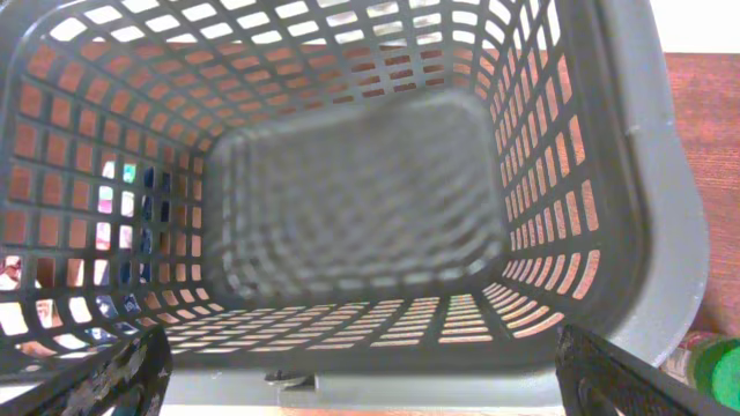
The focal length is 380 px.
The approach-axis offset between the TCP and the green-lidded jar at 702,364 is 15.1 centimeters.
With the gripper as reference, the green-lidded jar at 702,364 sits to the right.
